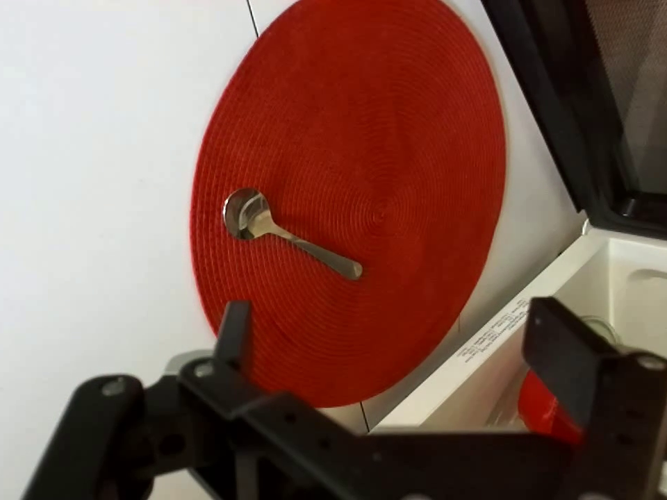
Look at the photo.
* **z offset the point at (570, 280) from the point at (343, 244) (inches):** 7.1
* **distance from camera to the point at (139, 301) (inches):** 12.9
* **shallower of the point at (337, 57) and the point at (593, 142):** point at (337, 57)
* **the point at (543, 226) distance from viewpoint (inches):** 25.9
